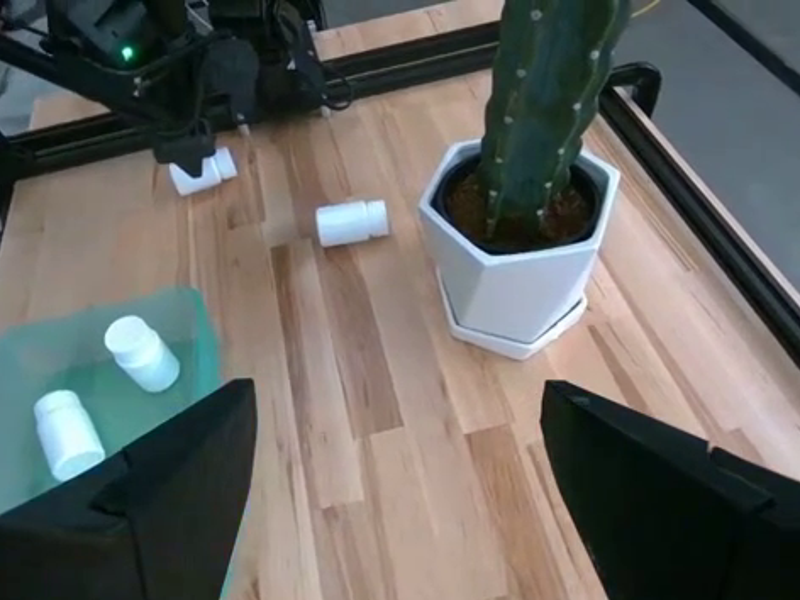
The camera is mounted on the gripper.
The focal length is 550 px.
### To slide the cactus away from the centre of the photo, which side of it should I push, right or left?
Left

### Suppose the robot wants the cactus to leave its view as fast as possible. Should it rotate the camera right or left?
Left

